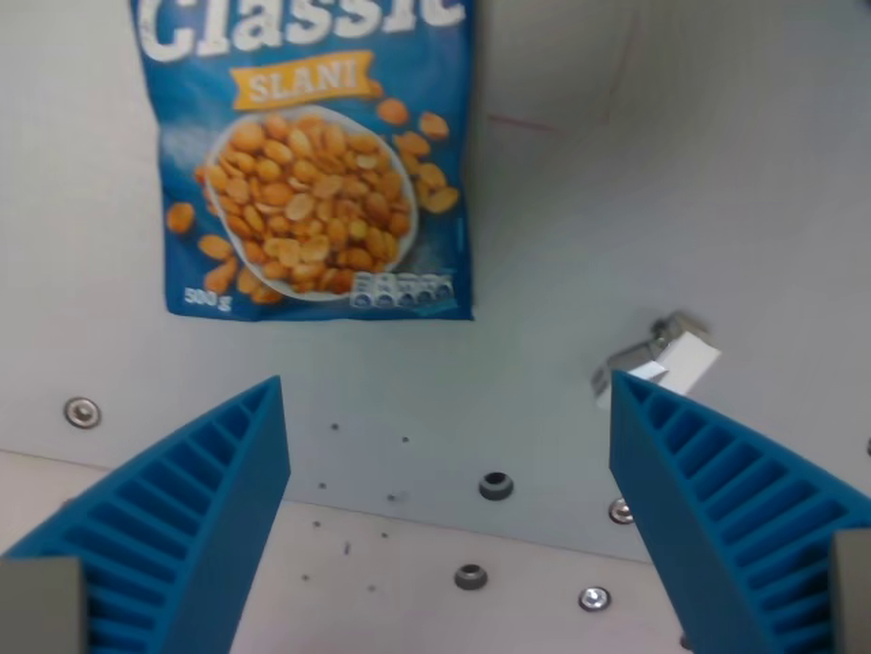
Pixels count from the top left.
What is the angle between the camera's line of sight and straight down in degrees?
24°
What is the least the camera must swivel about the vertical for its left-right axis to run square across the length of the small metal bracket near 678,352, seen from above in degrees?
49°
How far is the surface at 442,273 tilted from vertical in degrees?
76°
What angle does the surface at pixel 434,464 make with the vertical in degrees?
90°
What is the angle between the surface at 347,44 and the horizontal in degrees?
8°
